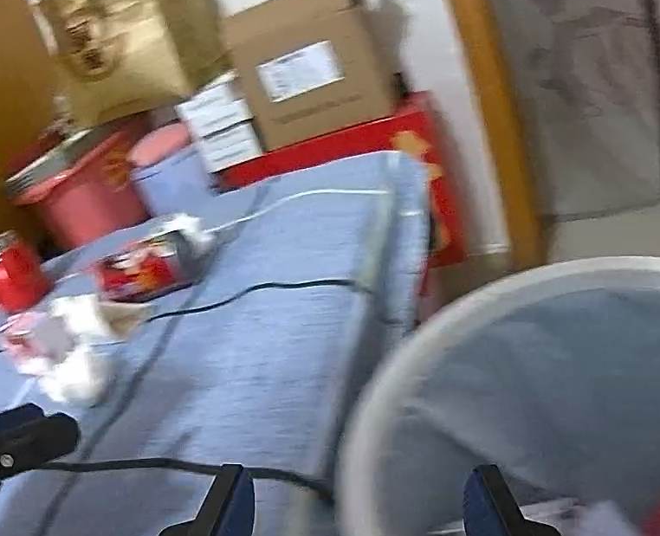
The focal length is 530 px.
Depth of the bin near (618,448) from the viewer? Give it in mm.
285 mm

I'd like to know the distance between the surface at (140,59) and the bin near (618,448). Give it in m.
0.964 m

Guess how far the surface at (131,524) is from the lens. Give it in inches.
9.0 in

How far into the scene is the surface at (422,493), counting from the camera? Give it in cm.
24.2 cm

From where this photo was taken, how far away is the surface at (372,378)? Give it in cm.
31.4 cm

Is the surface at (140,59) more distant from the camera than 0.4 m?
Yes

